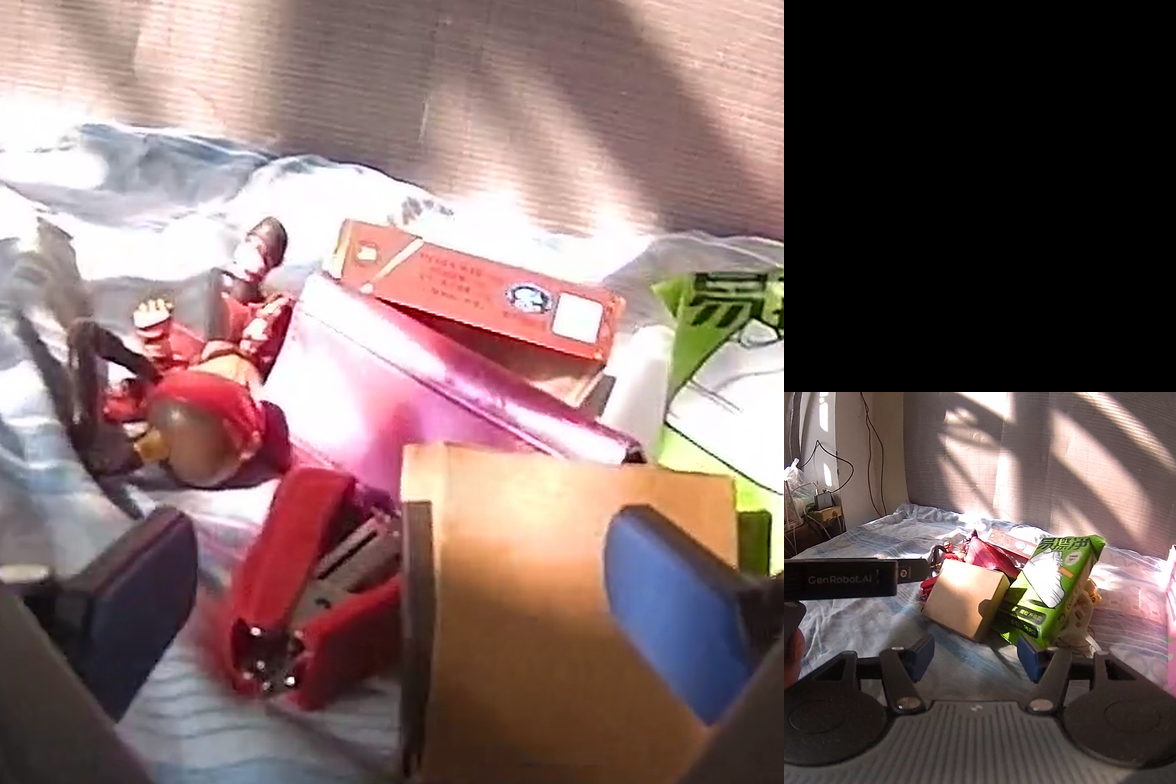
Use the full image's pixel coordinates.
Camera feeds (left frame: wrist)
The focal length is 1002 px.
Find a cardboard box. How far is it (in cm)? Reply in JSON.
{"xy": [560, 614], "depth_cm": 17.6}
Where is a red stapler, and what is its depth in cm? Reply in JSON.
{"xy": [318, 614], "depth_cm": 19.2}
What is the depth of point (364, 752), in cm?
18.1
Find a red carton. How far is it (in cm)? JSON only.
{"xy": [479, 293], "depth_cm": 29.0}
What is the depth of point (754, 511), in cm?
22.1
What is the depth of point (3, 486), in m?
0.218
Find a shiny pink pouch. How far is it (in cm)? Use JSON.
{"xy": [432, 401], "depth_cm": 24.0}
